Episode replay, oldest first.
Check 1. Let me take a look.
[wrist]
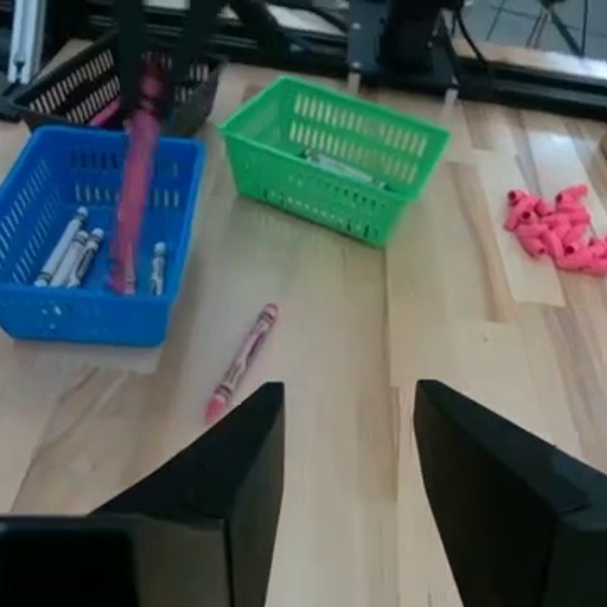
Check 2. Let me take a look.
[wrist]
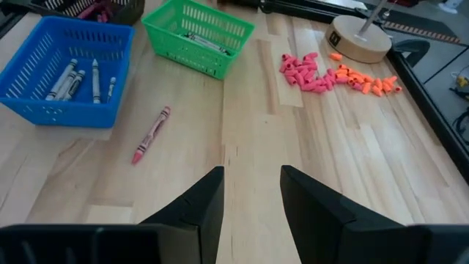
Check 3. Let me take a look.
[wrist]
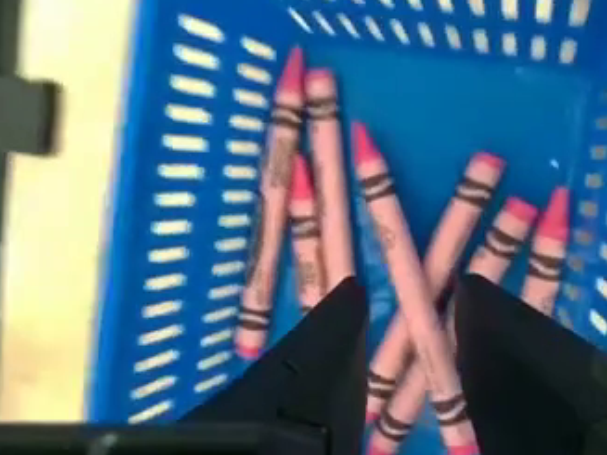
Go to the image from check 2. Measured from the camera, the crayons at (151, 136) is 12 inches away.
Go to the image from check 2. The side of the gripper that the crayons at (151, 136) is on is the left.
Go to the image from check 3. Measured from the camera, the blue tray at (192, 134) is 6 inches away.
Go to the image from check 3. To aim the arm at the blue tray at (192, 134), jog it 2 inches to the left and 1 inch up.
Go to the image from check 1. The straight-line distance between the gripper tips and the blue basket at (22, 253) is 12 inches.
